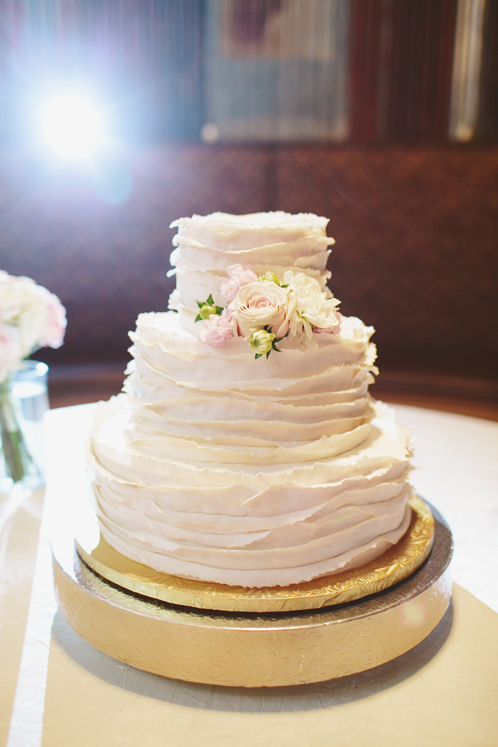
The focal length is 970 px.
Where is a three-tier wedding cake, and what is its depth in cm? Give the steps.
Pixel: (250, 418)
Edges: (247, 215), (253, 585)
Span in the image = √((253 - 247)² + (585 - 215)²) = 370 px
True span ≈ 38.0 cm
Distance from the camera = focal length · true span / span in the image = 970 · 38.0 / 370 = 99.6 cm
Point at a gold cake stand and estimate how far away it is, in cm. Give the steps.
Pixel: (252, 633)
Edges: (70, 624), (434, 627)
Span in the image = √((434 - 70)² + (627 - 624)²) = 364 px
True span ≈ 35.6 cm
Distance from the camera = focal length · true span / span in the image = 970 · 35.6 / 364 = 94.9 cm
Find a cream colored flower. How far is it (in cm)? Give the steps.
Pixel: (310, 308)
Edges: (302, 273), (317, 346)
Span in the image = √((317 - 302)² + (346 - 273)²) = 75 px
True span ≈ 7.7 cm
Distance from the camera = focal length · true span / span in the image = 970 · 7.7 / 75 = 99.6 cm
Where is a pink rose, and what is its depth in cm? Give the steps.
Pixel: (263, 308)
Edges: (231, 308), (296, 308)
Span in the image = 296 - 231 = 65 px
True span ≈ 6.4 cm
Distance from the camera = focal length · true span / span in the image = 970 · 6.4 / 65 = 95.5 cm
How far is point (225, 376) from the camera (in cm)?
98.8
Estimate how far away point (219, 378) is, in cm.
99.0
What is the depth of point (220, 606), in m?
0.94
